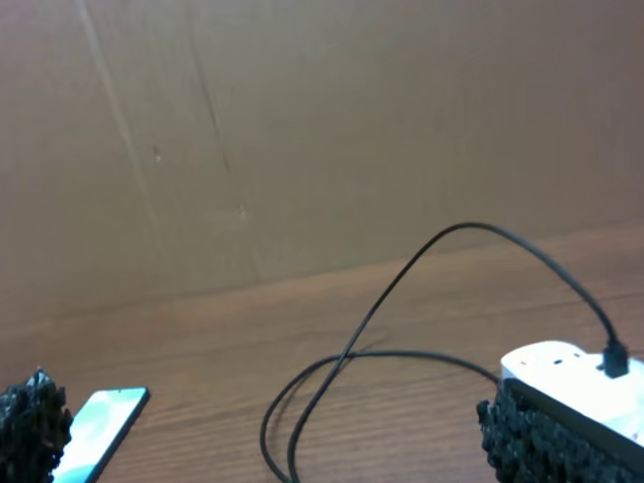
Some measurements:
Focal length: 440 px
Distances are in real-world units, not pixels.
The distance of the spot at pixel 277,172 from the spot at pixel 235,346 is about 24.5 centimetres.
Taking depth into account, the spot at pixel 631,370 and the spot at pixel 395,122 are 38.6 centimetres apart.
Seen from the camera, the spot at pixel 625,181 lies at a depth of 58.9 centimetres.
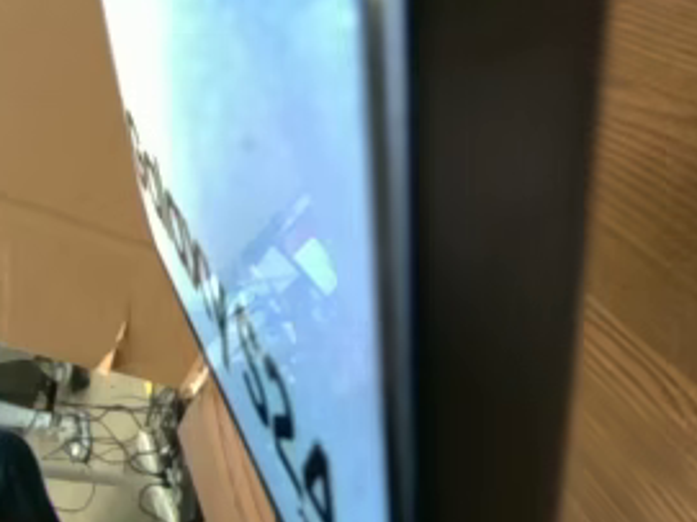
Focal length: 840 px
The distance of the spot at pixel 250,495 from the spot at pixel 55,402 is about 299.6 centimetres.
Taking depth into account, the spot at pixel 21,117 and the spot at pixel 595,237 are 50.1 centimetres apart.
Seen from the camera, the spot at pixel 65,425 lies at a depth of 341.4 centimetres.
